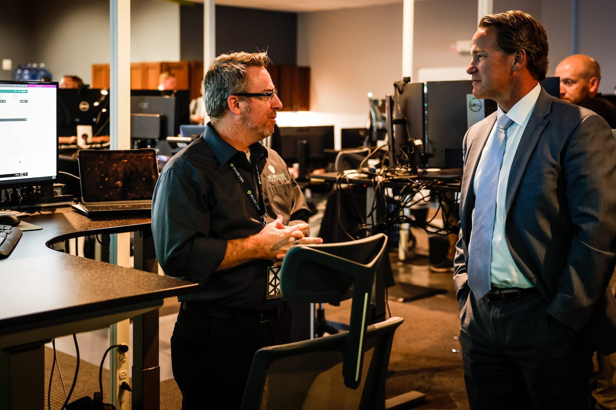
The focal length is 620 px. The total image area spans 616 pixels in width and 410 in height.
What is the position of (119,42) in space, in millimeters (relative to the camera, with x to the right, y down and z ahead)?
(-764, -657, 2504)

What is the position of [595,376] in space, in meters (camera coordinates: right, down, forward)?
(1.31, 0.78, 2.82)

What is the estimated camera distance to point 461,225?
6.01ft

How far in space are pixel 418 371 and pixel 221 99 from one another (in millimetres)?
2074

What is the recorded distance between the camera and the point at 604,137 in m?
1.55

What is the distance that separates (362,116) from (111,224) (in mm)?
8007

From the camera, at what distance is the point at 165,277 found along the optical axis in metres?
1.42

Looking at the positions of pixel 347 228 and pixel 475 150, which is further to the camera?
pixel 347 228

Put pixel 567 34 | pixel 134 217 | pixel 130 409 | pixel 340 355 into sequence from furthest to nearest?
pixel 567 34, pixel 130 409, pixel 134 217, pixel 340 355

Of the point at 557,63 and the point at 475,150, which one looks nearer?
the point at 475,150

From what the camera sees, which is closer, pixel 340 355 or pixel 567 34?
pixel 340 355

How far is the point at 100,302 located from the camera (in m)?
1.23

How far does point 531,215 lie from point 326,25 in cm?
910

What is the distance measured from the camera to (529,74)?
66.3 inches

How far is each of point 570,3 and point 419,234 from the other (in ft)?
11.1

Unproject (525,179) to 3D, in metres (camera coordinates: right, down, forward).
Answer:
(0.56, -0.07, 1.60)

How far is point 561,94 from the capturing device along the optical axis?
4090mm

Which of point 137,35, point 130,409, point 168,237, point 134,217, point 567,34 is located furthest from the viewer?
point 137,35

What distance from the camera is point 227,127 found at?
182cm

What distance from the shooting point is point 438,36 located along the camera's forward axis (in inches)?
347

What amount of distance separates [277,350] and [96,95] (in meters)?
4.02

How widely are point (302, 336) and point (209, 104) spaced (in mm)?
1645

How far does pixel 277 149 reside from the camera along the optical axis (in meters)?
5.00
